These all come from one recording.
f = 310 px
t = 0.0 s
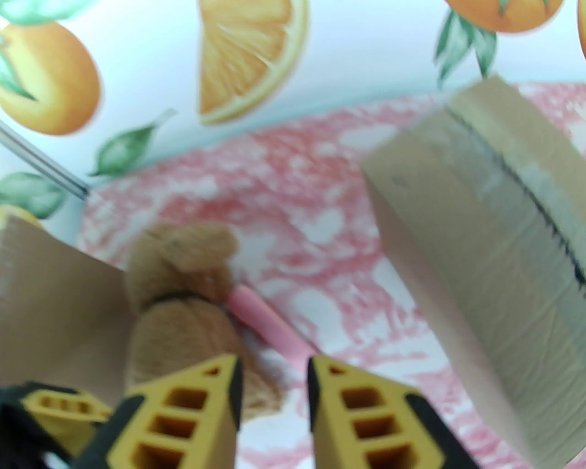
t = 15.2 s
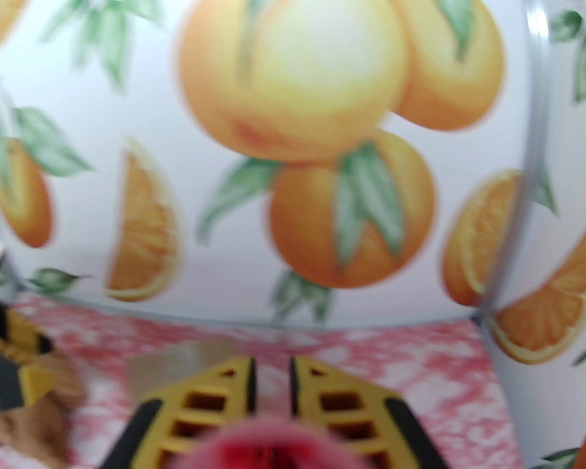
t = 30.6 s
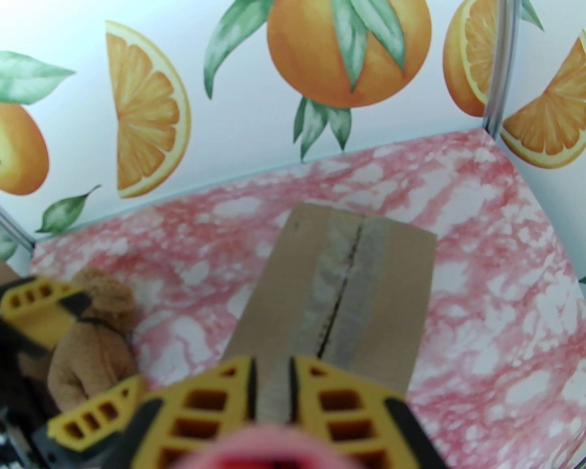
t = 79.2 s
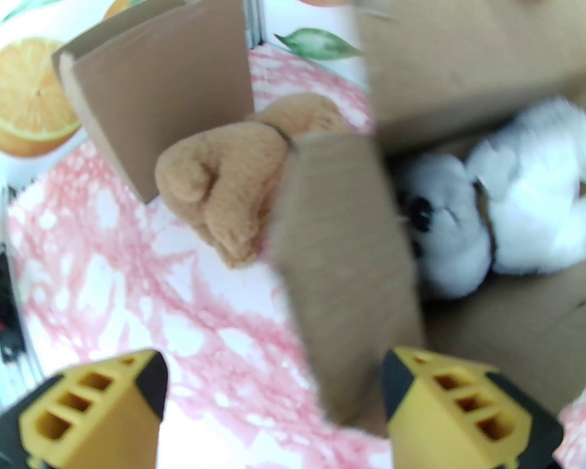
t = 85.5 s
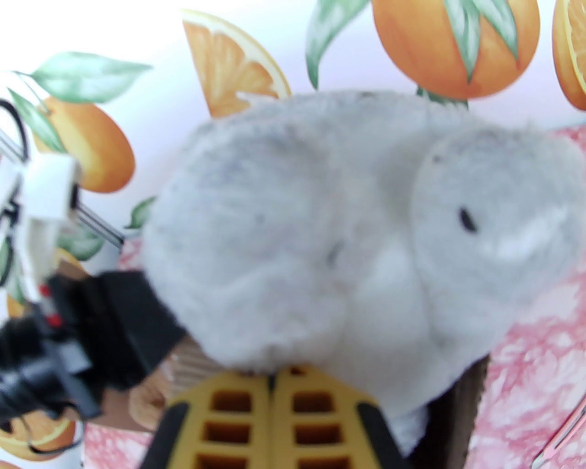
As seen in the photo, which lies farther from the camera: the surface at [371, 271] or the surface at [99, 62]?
The surface at [99, 62].

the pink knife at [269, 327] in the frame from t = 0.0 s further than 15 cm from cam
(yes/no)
yes

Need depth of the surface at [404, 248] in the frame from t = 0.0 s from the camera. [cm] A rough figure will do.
17 cm from the camera.

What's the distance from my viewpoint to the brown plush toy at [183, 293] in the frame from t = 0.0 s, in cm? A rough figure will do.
I'd say 27 cm.

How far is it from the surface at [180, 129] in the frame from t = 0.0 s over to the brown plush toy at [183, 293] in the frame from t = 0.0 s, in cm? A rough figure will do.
My estimate is 32 cm.

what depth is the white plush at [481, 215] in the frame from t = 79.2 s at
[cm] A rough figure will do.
Somewhere near 16 cm.

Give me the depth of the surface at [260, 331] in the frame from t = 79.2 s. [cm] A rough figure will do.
30 cm.

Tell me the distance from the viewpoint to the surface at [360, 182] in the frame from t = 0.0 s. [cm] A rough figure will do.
Estimated at 35 cm.

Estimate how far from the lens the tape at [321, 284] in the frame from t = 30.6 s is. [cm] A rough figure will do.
Maybe 22 cm.

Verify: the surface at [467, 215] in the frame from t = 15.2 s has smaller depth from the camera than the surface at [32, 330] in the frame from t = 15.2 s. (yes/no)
no

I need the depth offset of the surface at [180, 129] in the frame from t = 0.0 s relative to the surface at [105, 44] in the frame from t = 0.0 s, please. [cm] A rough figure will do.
17 cm more distance.

